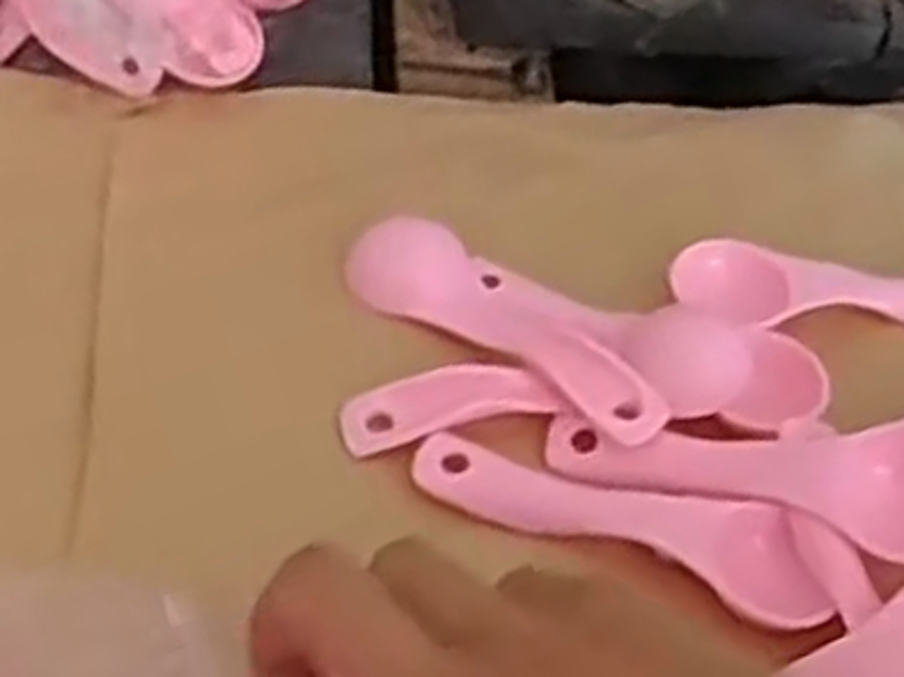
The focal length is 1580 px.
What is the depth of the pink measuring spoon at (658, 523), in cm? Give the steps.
Edge pixels: (416, 448), (836, 607)
Real size across the line of sight ≈ 11.5 cm
Size in the image = √((836 − 416)² + (607 − 448)²) = 449 px
Depth = focal length × real size ÷ size in the image = 1580 × 11.5 ÷ 449 = 40.5 cm
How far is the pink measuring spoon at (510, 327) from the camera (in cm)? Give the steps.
Edge pixels: (354, 241), (669, 411)
Real size across the line of sight ≈ 10.2 cm
Size in the image = √((669 − 354)² + (411 − 241)²) = 358 px
Depth = focal length × real size ÷ size in the image = 1580 × 10.2 ÷ 358 = 45.0 cm
